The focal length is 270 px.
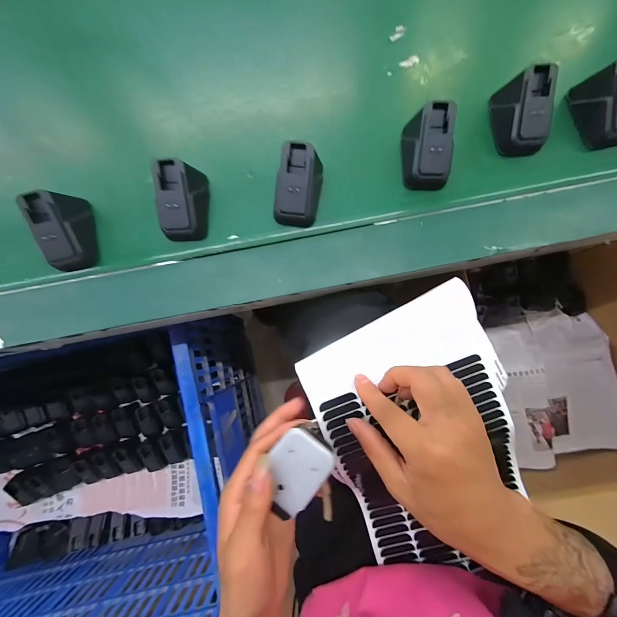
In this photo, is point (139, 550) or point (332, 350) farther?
point (139, 550)

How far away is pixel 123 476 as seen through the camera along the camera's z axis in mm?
581

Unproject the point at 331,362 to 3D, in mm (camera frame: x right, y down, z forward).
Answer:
(22, 51, 259)

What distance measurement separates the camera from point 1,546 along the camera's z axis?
0.61 metres

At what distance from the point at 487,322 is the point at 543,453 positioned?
31.9cm

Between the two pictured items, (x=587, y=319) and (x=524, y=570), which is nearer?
(x=524, y=570)

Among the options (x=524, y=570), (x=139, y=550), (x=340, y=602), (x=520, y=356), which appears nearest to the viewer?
(x=524, y=570)

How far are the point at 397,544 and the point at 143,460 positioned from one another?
50.7 centimetres

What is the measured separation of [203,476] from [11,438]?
1.865 feet

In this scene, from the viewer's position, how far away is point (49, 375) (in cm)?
56.0

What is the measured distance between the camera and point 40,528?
61.5 centimetres

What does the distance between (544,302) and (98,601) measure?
1081 millimetres

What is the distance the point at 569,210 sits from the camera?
0.27m

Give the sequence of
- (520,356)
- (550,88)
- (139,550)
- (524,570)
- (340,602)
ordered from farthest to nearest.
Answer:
1. (520,356)
2. (139,550)
3. (340,602)
4. (550,88)
5. (524,570)

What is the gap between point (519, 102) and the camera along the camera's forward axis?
0.836 ft

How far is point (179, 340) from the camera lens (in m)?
0.35

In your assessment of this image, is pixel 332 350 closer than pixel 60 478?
Yes

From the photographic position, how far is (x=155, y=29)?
1.789 feet

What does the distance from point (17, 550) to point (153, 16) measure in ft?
3.71

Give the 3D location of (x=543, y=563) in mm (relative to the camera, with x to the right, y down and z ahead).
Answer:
(162, 176, 190)

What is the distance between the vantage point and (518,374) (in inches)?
25.77

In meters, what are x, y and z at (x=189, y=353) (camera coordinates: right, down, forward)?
(-0.153, 0.058, 0.353)

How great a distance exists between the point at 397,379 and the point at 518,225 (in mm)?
202
